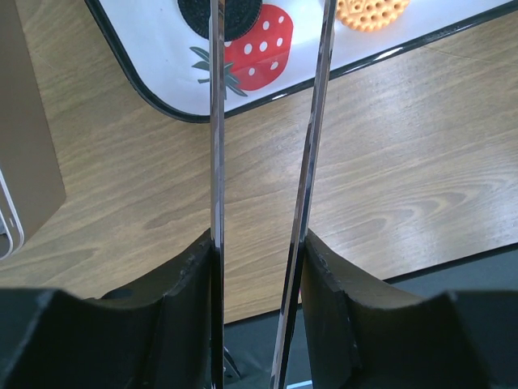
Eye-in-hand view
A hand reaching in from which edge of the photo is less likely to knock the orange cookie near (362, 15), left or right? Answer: left
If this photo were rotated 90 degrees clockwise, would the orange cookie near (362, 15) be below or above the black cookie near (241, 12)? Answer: below
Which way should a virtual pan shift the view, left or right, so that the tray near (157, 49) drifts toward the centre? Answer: left
